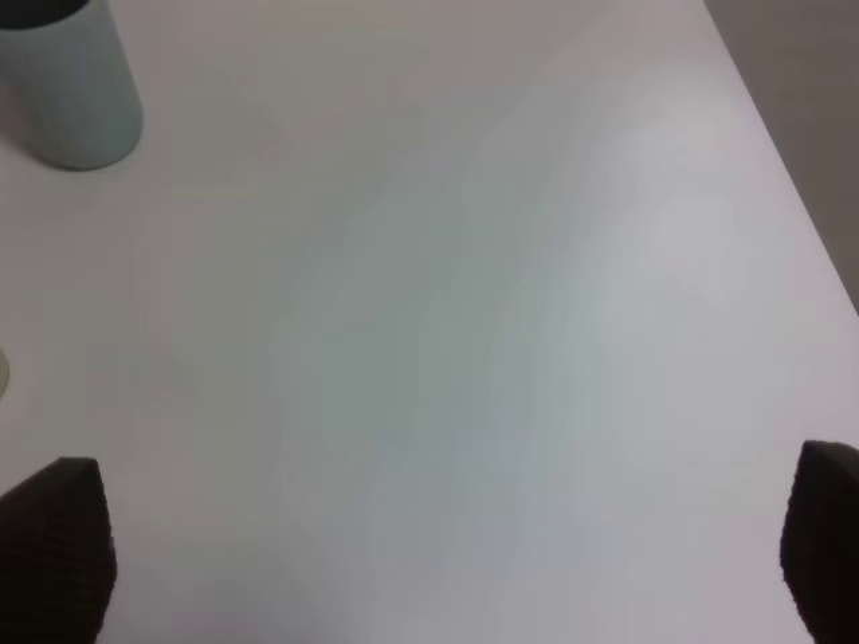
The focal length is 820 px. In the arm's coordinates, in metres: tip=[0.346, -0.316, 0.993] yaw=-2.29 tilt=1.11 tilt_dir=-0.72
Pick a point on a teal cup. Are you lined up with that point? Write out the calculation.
Teal cup: at (66, 81)
Going straight down, the gripper lands: below the image
Gap right in the image ≈ -0.176 m
Gap up in the image ≈ 0.311 m
Image right, in the arm's axes = (cos(yaw), sin(yaw)) = (cos(-2.29), sin(-2.29)) = (-0.659, -0.752)
Image up, in the arm's axes = (-sin(yaw), cos(yaw)) = (0.752, -0.659)
Move = gap right × image right + gap up × image up = -0.176 × (-0.659, -0.752) + 0.311 × (0.752, -0.659) = (0.350, -0.073) m
New position = tip + move = (0.346, -0.316) + (0.350, -0.073) = (0.696, -0.389) m
Length of the move = √(0.350² + (-0.073)²) = 0.358 m
Lined up (within 0.02 m)? 0.358 ≥ 0.02, so no
